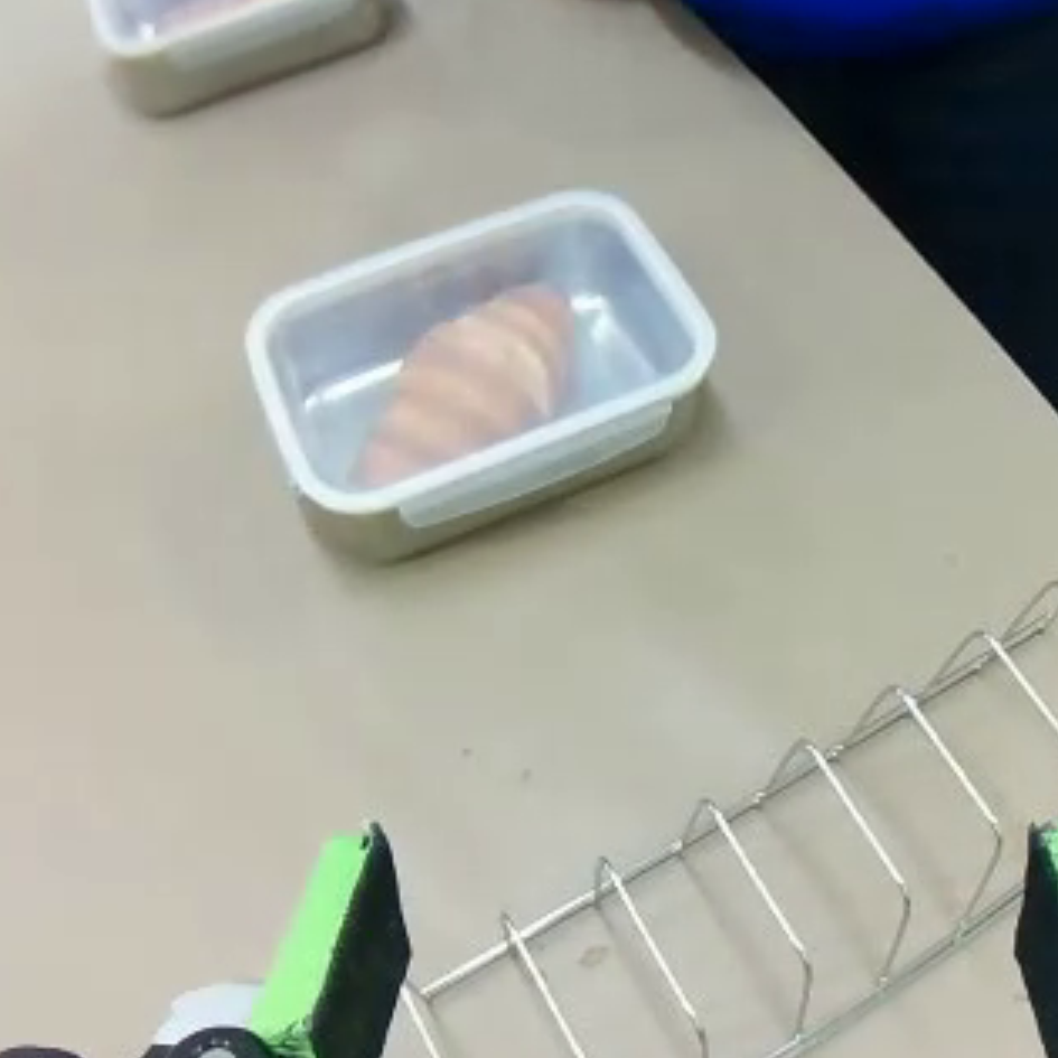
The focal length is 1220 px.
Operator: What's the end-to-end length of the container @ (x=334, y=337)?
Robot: around 19.4 centimeters
